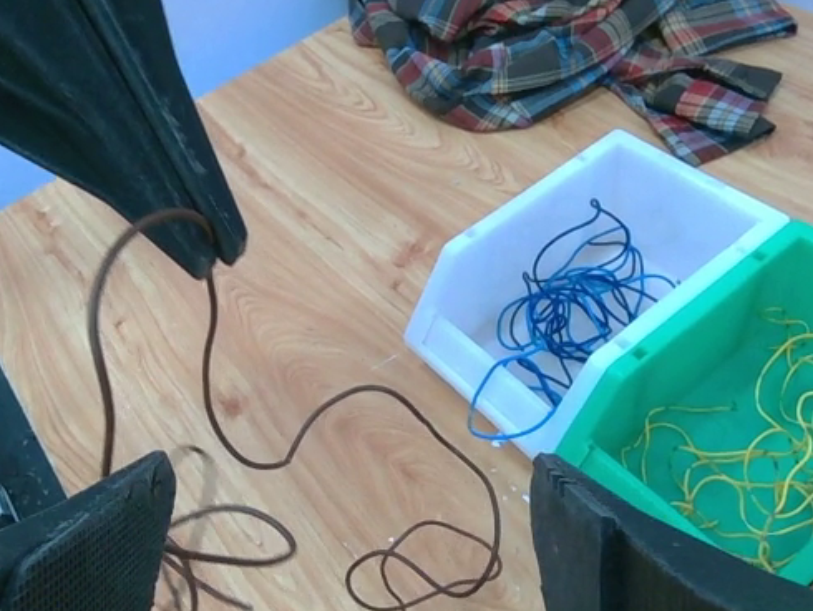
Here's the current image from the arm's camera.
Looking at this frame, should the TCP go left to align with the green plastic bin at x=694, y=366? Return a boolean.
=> false
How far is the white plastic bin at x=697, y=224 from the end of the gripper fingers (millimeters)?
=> 344 mm
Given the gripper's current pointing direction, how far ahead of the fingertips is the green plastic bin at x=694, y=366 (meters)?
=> 0.174 m
